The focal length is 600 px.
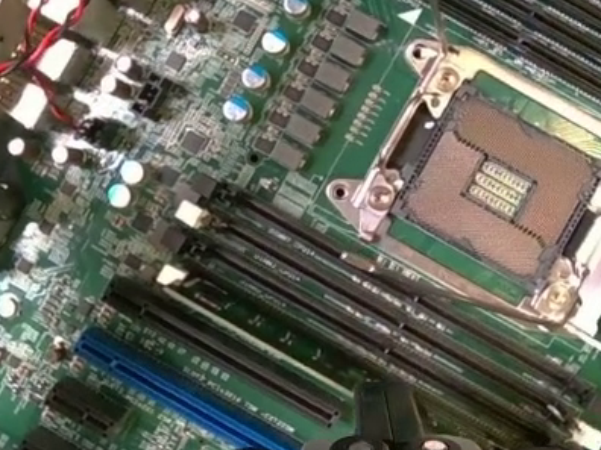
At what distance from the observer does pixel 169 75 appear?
211mm

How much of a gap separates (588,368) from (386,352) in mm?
72

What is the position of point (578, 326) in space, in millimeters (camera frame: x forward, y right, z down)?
(194, 92, 34)

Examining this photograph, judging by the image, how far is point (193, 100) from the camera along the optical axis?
0.691 feet

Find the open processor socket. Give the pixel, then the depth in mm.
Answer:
(509, 190), 203 mm

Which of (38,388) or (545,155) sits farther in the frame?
(38,388)

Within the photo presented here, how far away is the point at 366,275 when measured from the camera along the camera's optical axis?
0.668ft

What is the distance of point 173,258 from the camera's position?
213mm

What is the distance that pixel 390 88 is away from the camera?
20.4cm

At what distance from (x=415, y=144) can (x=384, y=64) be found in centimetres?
3.0

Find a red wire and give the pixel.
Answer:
(22,52)

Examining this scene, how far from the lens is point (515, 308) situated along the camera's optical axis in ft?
0.67

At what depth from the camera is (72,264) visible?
8.60 inches

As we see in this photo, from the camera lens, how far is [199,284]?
20.0cm

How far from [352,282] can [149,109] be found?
9.1cm

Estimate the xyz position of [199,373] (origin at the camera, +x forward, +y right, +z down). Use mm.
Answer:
(218, -35, 52)

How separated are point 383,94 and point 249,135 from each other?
0.161ft
